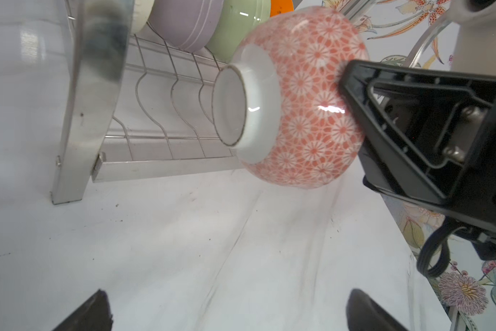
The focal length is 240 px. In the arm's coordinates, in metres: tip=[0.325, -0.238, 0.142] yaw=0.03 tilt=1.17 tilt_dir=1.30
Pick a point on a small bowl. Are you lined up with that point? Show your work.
Small bowl: pixel (301, 94)
Where the gripper would land if it went straight down: (125, 328)
Gap right in the picture ~ 0.018 m
Gap up in the picture ~ 0.087 m
Picture right, in the arm's axes = (cos(yaw), sin(yaw)) = (cos(0.03), sin(0.03)) = (1.000, 0.030)
Picture up, in the arm's axes = (-sin(yaw), cos(yaw)) = (-0.030, 1.000)
Move = gap right * picture right + gap up * picture up = 0.018 * (1.000, 0.030) + 0.087 * (-0.030, 1.000) = (0.015, 0.088) m
New position = tip + move = (0.325, -0.238) + (0.015, 0.088) = (0.340, -0.150) m
Length of the move = sqrt(0.015**2 + 0.088**2) = 0.089 m
Lined up (within 0.02 m)? 0.089 >= 0.02, so no
